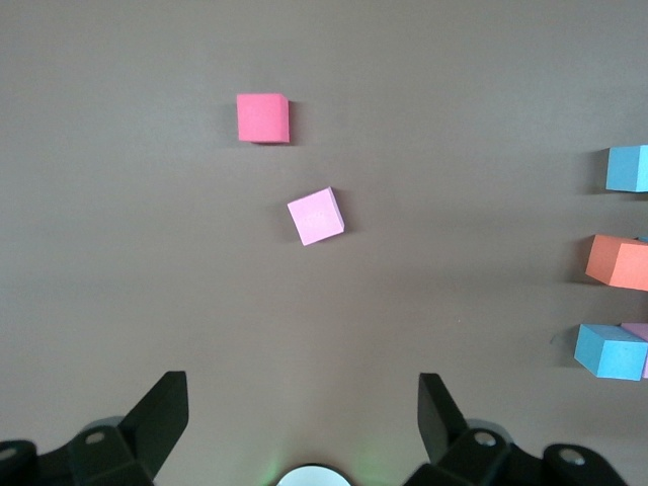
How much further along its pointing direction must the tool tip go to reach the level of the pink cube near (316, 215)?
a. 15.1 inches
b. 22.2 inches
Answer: a.
